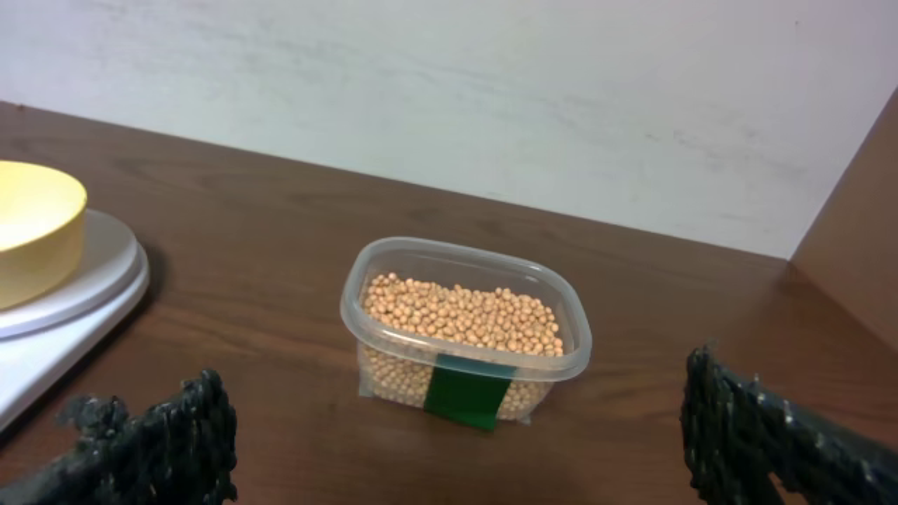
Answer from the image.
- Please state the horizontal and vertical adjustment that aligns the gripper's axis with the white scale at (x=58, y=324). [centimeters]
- 23.2cm to the left, 8.1cm down.
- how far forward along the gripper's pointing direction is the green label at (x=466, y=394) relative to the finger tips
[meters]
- 0.144m.
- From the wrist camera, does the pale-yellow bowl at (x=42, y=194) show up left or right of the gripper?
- Left.
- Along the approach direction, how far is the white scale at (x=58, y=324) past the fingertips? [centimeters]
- 15.3cm.
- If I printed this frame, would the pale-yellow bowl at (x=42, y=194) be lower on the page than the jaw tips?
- No.
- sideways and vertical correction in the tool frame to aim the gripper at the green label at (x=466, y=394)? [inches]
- 0.5in to the right, 4.9in down.
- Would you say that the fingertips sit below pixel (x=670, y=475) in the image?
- No.
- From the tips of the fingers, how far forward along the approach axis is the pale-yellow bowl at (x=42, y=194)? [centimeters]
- 21.6cm.
